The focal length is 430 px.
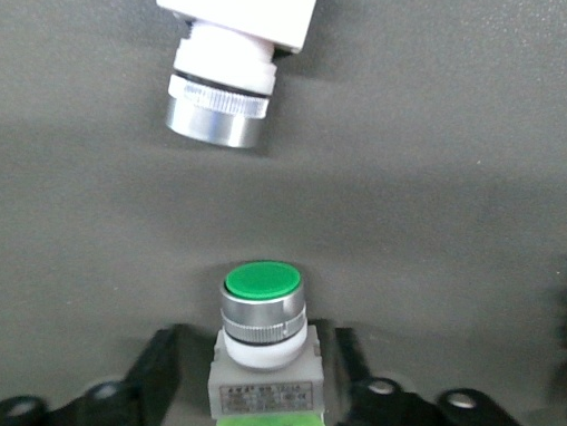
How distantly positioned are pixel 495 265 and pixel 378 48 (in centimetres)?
8.8

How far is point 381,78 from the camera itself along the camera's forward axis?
0.135 m

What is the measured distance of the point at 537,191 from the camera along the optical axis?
147 mm

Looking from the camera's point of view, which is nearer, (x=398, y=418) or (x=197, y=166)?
(x=398, y=418)

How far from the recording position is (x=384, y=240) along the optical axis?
152mm

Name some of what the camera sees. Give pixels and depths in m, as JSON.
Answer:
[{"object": "green-capped white button", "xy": [262, 350], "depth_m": 0.134}]

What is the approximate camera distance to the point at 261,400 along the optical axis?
5.37 inches

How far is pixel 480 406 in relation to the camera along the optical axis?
0.103 metres

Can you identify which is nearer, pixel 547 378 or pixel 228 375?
pixel 228 375

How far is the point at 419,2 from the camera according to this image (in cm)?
12.8

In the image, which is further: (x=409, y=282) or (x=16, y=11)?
(x=409, y=282)

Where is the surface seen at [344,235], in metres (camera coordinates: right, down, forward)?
(0.021, 0.008, 0.151)

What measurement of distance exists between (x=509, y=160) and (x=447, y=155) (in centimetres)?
2.2

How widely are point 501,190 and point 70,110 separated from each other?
0.475 feet

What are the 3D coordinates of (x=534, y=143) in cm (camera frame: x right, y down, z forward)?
(8.3, -2.3, 14.2)

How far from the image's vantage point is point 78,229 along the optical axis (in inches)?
5.81

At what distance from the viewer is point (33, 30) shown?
0.128 meters
